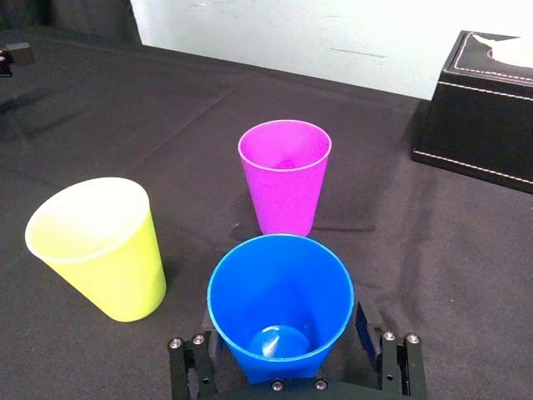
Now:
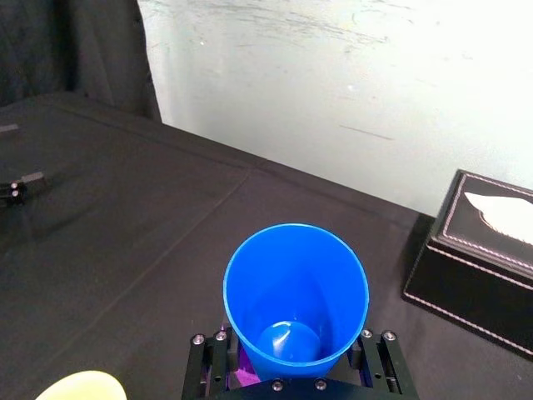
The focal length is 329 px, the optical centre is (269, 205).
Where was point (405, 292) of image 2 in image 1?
[415, 151]
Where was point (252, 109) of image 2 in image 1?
[240, 43]
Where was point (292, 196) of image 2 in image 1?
[291, 92]
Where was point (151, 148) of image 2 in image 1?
[140, 64]
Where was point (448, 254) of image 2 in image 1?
[460, 85]
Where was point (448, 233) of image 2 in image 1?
[459, 66]
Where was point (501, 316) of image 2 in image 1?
[514, 148]
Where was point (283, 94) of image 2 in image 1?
[272, 21]
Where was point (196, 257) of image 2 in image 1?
[198, 140]
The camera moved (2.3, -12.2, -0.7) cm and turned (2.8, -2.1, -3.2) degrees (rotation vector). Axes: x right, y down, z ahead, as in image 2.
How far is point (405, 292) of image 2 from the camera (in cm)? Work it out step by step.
Same point in image 1: (415, 151)
Lens distortion: small
Without the rotation = (415, 151) rotated by (-2.8, 2.1, 3.2) degrees = (431, 175)
Disparity in y = 175 - 292 = -117 px
Pixels from centre = 175 - 205 = -30 px
Depth = (focal length · move down - pixels from centre · move ahead) / disparity = (329 · (-12.2) - (-30) · (-0.7)) / (-117) = (-4013.8 - 21) / (-117) = -4034.8 / (-117) = 34.5 cm
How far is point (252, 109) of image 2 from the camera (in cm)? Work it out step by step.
Same point in image 1: (240, 43)
Lens distortion: small
Without the rotation = (240, 43) rotated by (-2.8, 2.1, 3.2) degrees = (261, 62)
Disparity in y = 62 - 109 = -47 px
Pixels from centre = 62 - 205 = -143 px
Depth = (focal length · move down - pixels from centre · move ahead) / disparity = (329 · (-12.2) - (-143) · (-0.7)) / (-47) = (-4013.8 - 100.1) / (-47) = -4113.9 / (-47) = 87.5 cm
